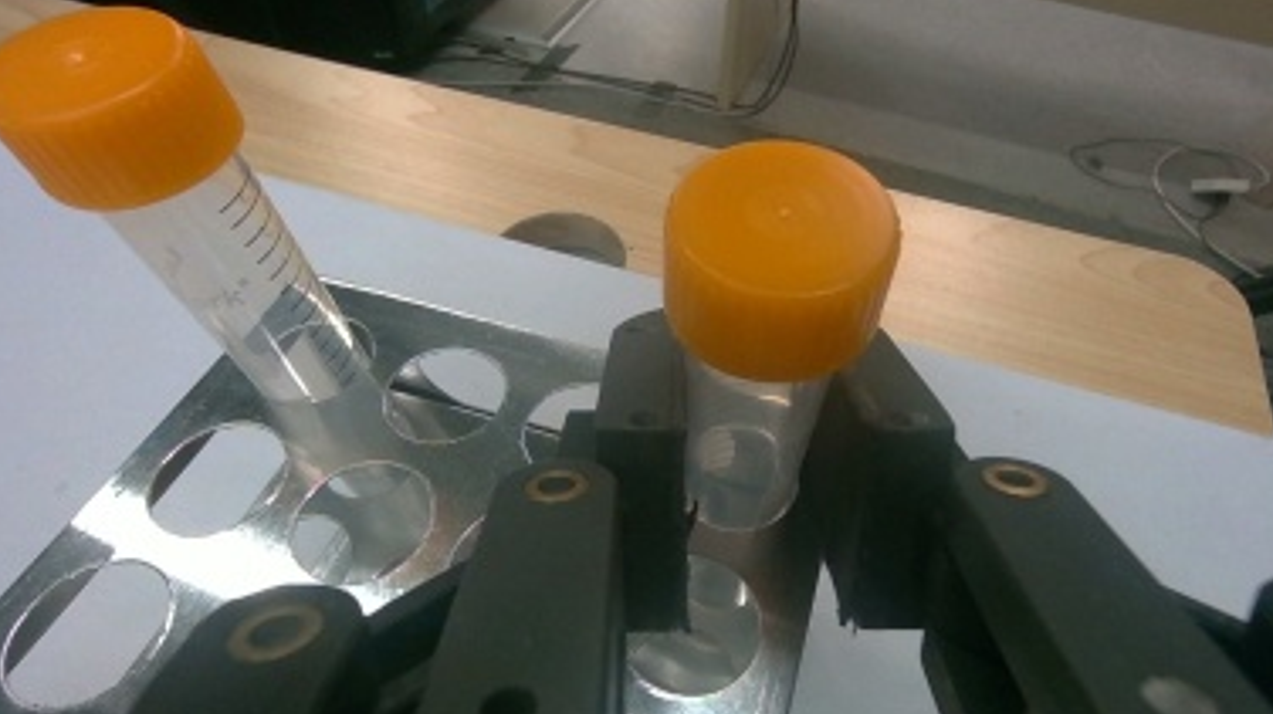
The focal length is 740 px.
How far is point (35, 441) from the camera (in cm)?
19.0
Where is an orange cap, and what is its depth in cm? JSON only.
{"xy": [106, 103], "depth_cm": 7.0}
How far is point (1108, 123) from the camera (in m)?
1.577
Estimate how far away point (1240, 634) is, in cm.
6.3
